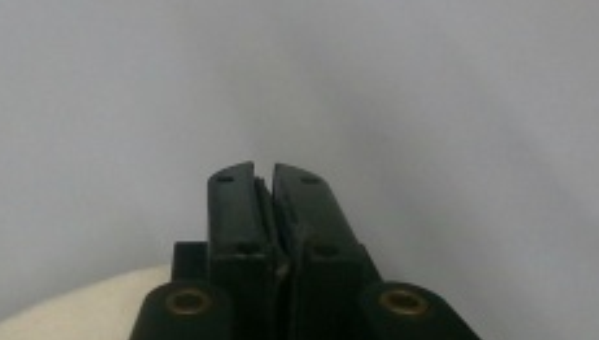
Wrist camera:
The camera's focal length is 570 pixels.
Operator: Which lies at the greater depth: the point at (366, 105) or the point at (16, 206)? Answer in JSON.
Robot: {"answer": "point at (366, 105)"}
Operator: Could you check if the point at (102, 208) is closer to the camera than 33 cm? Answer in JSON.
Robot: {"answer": true}
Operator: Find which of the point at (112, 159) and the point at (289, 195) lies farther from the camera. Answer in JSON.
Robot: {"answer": "point at (112, 159)"}
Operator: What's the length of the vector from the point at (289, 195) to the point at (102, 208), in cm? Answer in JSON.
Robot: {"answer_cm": 8.2}
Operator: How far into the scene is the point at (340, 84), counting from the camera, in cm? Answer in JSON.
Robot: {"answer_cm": 18.6}
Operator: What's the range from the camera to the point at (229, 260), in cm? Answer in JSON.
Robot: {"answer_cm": 7.9}
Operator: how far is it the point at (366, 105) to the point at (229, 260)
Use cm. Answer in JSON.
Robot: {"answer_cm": 11.5}
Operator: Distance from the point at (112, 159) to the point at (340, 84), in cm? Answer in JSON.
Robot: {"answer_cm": 7.6}
